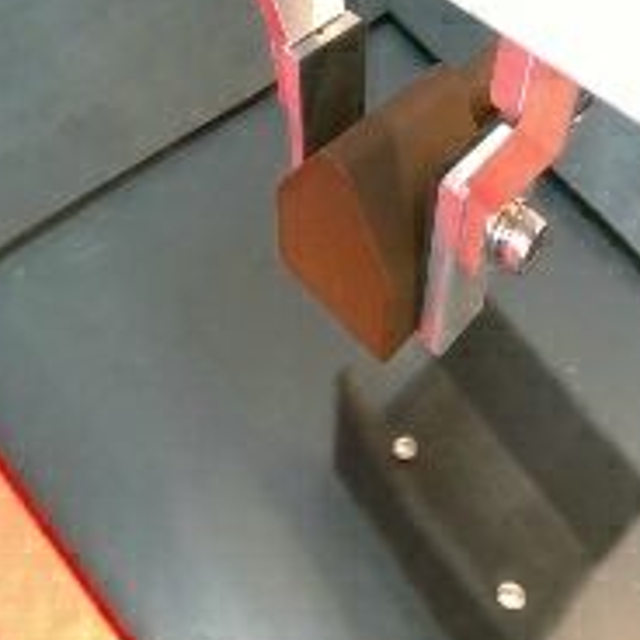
Work out how far the point at (360, 478) is from the camera's viewpoint. -> 26.4 cm
Work out how far the point at (321, 168) is from the camera's viewpoint. -> 12.7 cm
Work out how far the point at (582, 283) is from the camera's viewpoint. -> 34.9 cm
Work out how far the point at (443, 300) is from the camera's viewpoint. -> 12.3 cm
Work out how far the point at (269, 196) is from the camera's viewpoint. -> 37.7 cm
Work out how far the point at (220, 582) is from the camera's viewpoint. -> 26.6 cm
